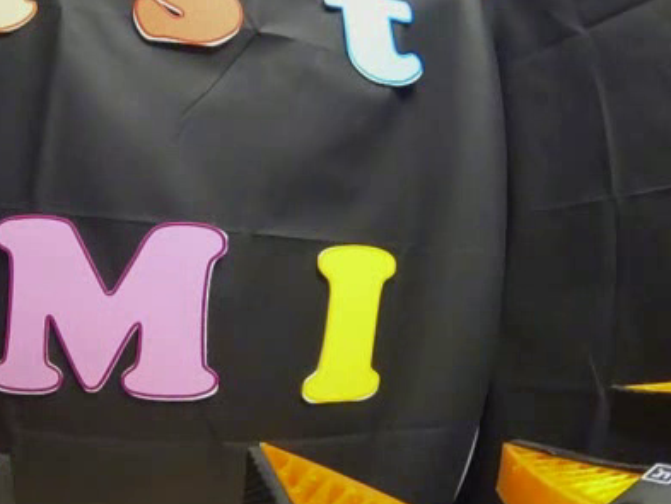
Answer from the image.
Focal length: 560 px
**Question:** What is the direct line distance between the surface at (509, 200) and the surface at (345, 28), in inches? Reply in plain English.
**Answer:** The surface at (509, 200) and the surface at (345, 28) sit about 18.9 inches from each other.

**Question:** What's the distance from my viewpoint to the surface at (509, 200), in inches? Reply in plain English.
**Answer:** The estimated depth of the surface at (509, 200) from the camera is 41.5 inches.

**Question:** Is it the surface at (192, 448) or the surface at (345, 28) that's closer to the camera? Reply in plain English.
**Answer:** In the comparison between the surface at (192, 448) and the surface at (345, 28), the closer to the camera is the surface at (192, 448).

